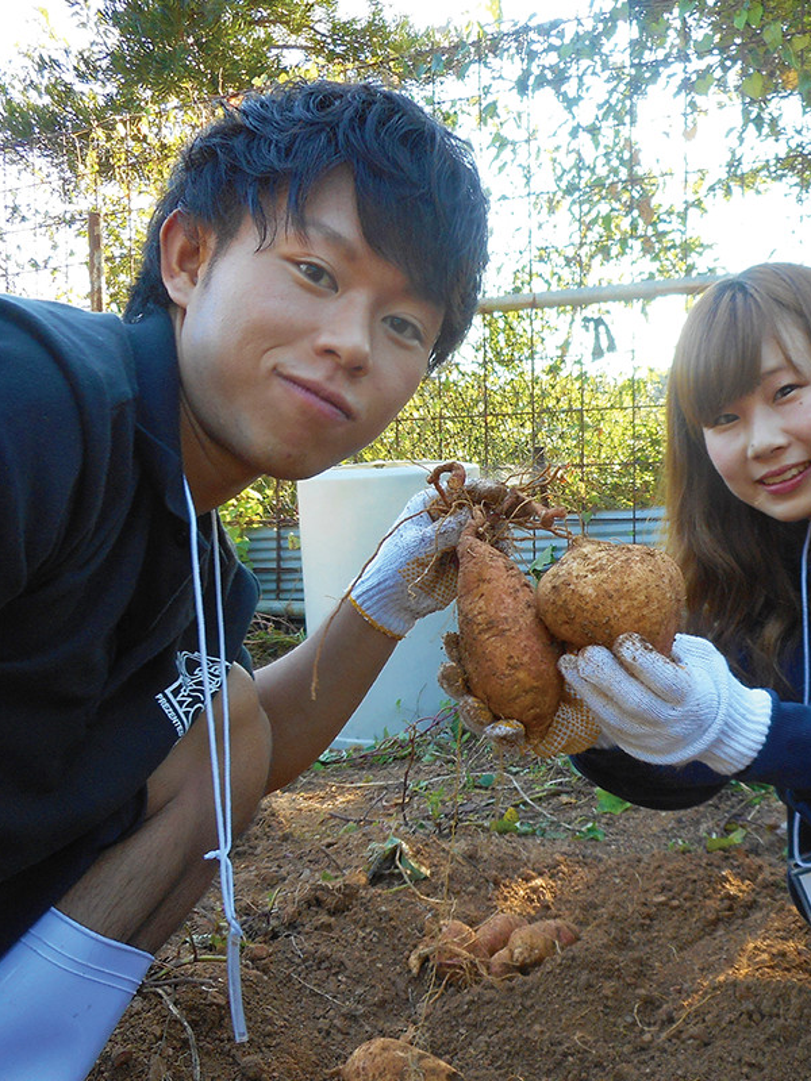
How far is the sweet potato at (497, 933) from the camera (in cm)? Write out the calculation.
Endpoints: (477, 955), (524, 920)
True size ≈ 12.4 cm
Size in the image = √((524 − 477)² + (955 − 920)²) = 59 px
Focal length ≈ 980 px
Distance = focal length × true size ÷ size in the image = 980 × 12.4 ÷ 59 = 206.0 cm
